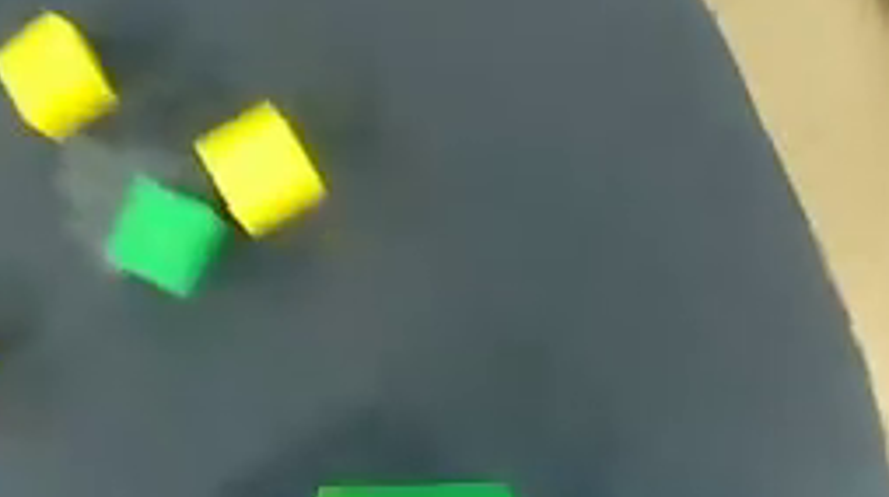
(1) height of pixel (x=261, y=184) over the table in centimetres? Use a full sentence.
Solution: Pixel (x=261, y=184) is 2.9 cm above the table.
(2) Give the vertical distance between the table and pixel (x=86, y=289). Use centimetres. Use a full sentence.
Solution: Measured up from the table, pixel (x=86, y=289) is at 0.0 cm.
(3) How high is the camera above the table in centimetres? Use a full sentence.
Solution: The camera is 27.4 cm above the table.
